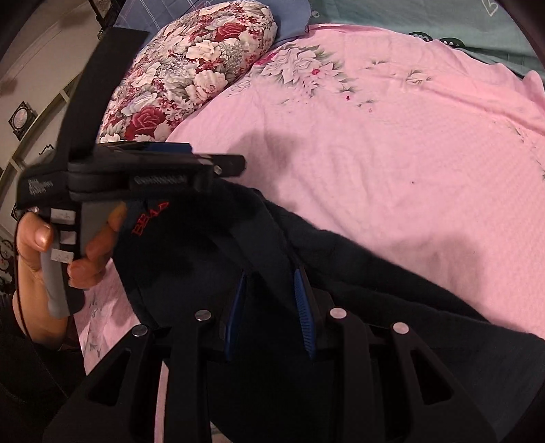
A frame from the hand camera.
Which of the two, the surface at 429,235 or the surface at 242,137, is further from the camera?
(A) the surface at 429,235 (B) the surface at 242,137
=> (B) the surface at 242,137
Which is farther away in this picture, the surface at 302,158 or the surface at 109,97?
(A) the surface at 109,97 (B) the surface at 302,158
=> (B) the surface at 302,158
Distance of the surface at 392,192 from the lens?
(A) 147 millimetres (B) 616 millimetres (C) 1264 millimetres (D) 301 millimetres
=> (A) 147 millimetres
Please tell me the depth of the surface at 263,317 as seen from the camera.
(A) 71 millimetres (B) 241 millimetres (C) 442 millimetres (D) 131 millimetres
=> (D) 131 millimetres
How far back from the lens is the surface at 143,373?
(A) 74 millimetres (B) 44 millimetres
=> (B) 44 millimetres
